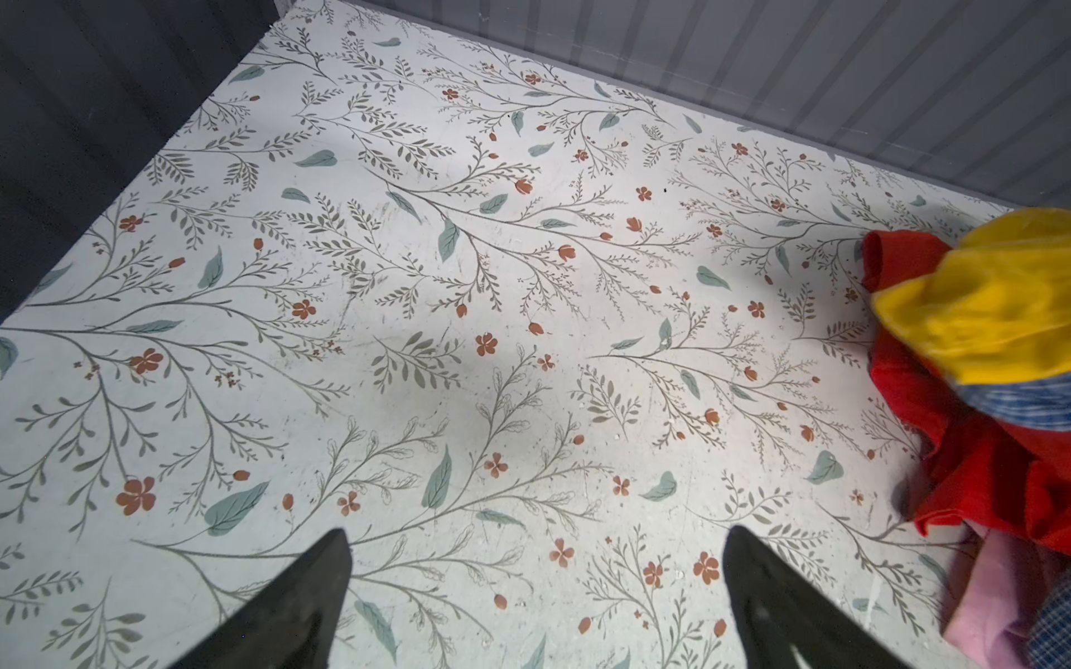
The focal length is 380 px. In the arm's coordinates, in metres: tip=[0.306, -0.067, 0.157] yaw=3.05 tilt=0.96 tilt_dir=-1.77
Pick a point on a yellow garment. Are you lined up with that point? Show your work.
Yellow garment: at (957, 326)
Where the gripper would land if it went straight down: (494, 548)
Gap right in the picture ≈ 0.270 m
Gap up in the picture ≈ 0.109 m
Picture right, in the arm's axes = (cos(yaw), sin(yaw)) = (cos(3.05), sin(3.05)) = (-0.996, 0.091)
Picture up, in the arm's axes = (-sin(yaw), cos(yaw)) = (-0.091, -0.996)
Move = gap right * picture right + gap up * picture up = 0.270 * (-0.996, 0.091) + 0.109 * (-0.091, -0.996) = (-0.279, -0.084) m
New position = tip + move = (0.306, -0.067) + (-0.279, -0.084) = (0.027, -0.151) m
Length of the move = sqrt((-0.279)^2 + (-0.084)^2) = 0.291 m
Lined up (within 0.02 m)? 0.291 >= 0.02, so no
